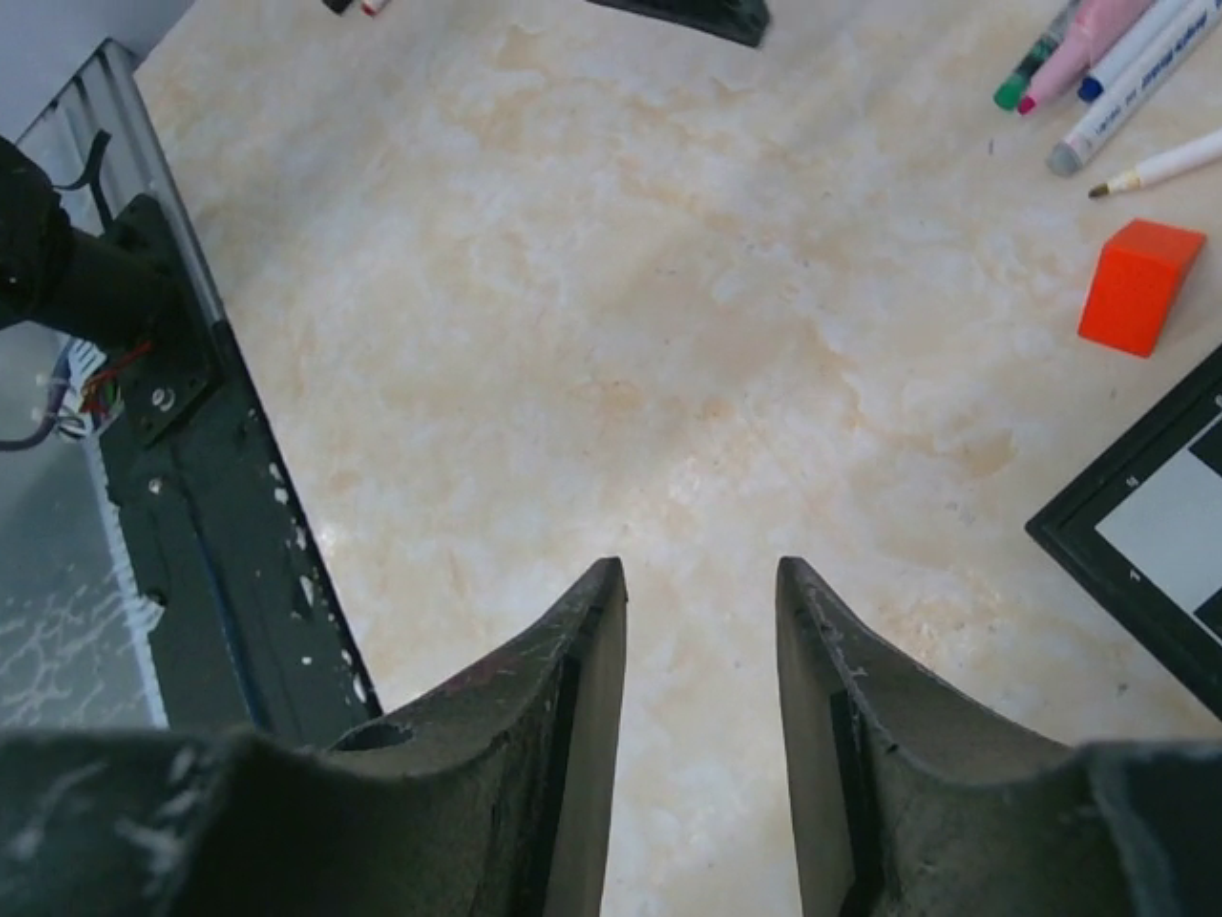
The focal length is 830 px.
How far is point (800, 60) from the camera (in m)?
0.375
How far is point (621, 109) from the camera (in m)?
0.414
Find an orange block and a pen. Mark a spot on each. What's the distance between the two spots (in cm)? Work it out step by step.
Orange block: at (1148, 256), depth ≈ 26.6 cm
Pen: at (1125, 96), depth ≈ 29.8 cm
Offset across the image ≈ 6.7 cm
Depth offset = 29.8 − 26.6 = 3.2 cm
Distance = √(offset across the image² + depth offset²) = √(6.7² + 3.2²) = 7.4 cm
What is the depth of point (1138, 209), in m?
0.295
